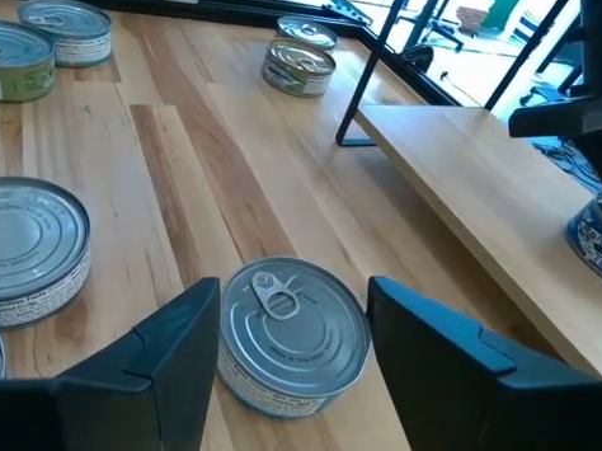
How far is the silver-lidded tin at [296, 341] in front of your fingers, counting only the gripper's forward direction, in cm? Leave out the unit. 8.5
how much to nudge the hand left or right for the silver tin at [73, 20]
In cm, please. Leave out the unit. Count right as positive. -19.8
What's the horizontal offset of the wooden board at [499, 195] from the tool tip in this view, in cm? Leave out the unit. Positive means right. 19.4
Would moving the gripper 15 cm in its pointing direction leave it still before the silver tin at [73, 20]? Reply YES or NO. YES
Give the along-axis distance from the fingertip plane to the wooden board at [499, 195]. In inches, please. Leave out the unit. 9.6
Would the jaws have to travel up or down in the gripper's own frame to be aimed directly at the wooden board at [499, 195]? down
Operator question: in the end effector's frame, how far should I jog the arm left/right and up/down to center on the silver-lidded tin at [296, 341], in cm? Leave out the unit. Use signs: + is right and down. [0.8, 7.8]
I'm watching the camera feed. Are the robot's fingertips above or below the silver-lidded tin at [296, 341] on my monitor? above
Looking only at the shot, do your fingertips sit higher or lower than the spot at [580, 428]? higher
